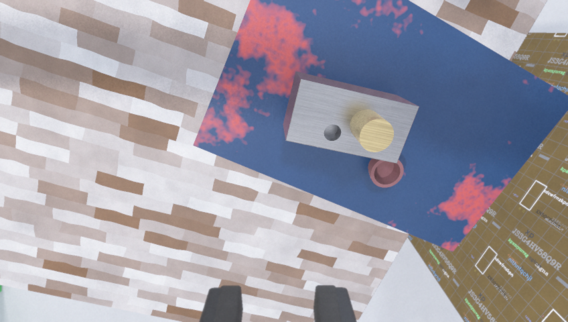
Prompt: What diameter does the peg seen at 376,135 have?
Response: 3 centimeters

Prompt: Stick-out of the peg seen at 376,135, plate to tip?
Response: 3 centimeters

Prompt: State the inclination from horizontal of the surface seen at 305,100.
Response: 0°

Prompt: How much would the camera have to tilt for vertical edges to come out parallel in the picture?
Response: 67°

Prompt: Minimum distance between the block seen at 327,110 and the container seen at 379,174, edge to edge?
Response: 1 centimeter

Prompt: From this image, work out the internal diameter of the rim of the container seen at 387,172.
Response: 3 centimeters

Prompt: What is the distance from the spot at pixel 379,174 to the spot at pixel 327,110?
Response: 13 centimeters

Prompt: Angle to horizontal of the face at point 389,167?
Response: 1°

